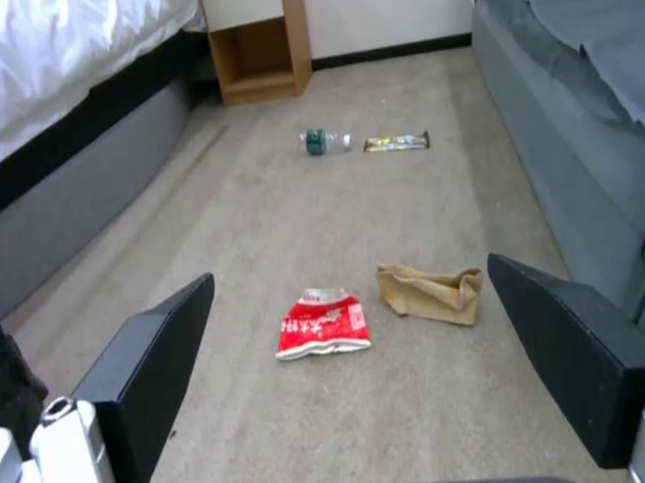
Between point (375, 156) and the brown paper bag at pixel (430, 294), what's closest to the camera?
The brown paper bag at pixel (430, 294)
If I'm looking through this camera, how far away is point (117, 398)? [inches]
2.8in
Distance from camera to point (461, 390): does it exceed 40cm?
Yes
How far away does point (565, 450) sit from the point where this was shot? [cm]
43.8cm
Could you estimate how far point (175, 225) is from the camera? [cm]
100.5cm
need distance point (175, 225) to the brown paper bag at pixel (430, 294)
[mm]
744mm
